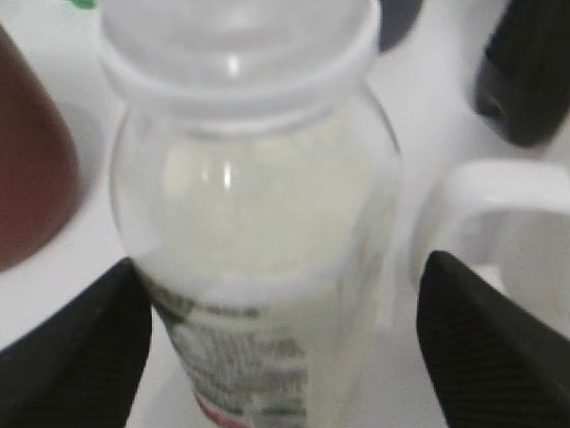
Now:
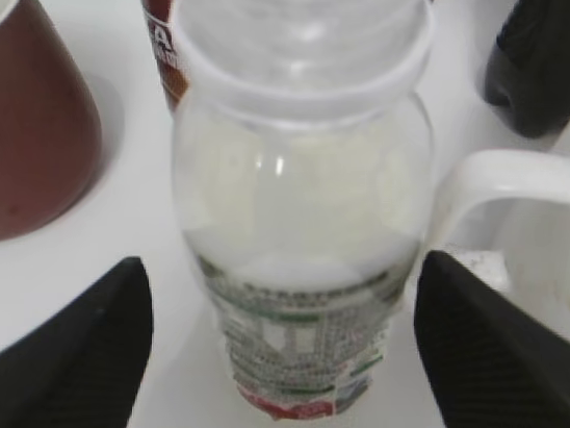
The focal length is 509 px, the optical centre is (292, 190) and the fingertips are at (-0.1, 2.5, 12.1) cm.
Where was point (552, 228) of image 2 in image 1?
[549, 240]
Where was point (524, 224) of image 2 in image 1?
[520, 237]
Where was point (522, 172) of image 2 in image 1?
[514, 180]
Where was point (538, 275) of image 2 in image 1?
[537, 289]
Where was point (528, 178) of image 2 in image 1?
[521, 187]
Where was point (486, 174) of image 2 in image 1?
[474, 185]
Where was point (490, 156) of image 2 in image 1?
[478, 167]
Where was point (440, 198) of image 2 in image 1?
[428, 212]
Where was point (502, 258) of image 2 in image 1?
[499, 273]
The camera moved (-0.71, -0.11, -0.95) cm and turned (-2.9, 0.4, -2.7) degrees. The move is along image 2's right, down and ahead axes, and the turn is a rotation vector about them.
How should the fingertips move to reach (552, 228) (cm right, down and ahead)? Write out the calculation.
Same point in image 1: (549, 240)
Lens distortion: small, but the point shifts too little to triangulate reliably
Estimated depth ~ 14.0 cm
Right of the camera = (x - centre x) * depth / focal length = (552 - 292) * 14.0 / 509 = 7.2 cm
Down from the camera = (y - centre y) * depth / focal length = (228 - 190) * 14.0 / 509 = 1.0 cm
From the fingertips = (right, down, depth) - fingertips = (7.2, 1.0, 14.0) - (-0.1, 2.5, 12.1) = (7.3, -1.5, 1.9) cm
Is that point where the fingertips would close? no
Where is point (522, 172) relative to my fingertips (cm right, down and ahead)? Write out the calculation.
Same point in image 1: (514, 180)
Lens distortion: small
Without the rotation = (514, 180) rotated by (2.9, -0.4, 2.7) degrees = (511, 165)
Disparity in x = 511 - 522 = -11 px
Pixels from centre = 511 - 292 = 219 px
Depth = (focal length * move right - pixels from centre * move ahead) / disparity = (509 * (-0.71) - 219 * (-0.95)) / (-11) = (-361.39 - (-208.05)) / (-11) = -153.34 / (-11) = 13.9 cm
Right of the camera = (x - centre x) * depth / focal length = (522 - 292) * 13.9 / 509 = 6.3 cm
Down from the camera = (y - centre y) * depth / focal length = (172 - 190) * 13.9 / 509 = -0.5 cm
From the fingertips = (right, down, depth) - fingertips = (6.3, -0.5, 13.9) - (-0.1, 2.5, 12.1) = (6.4, -3.0, 1.8) cm
Is that point where the fingertips would close? no
